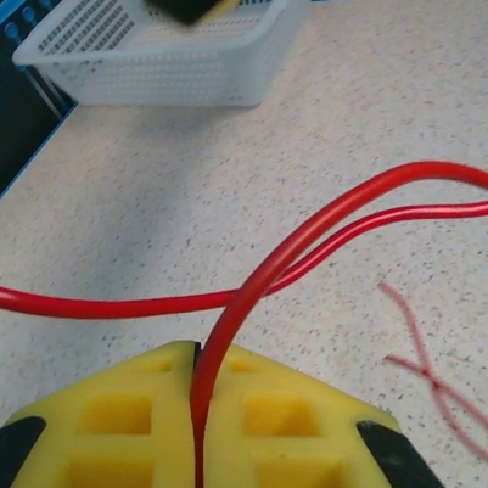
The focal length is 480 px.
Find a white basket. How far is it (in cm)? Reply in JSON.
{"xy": [113, 52], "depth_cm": 49.2}
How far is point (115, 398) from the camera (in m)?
0.07
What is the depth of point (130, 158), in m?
0.54
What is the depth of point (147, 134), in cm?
55.9
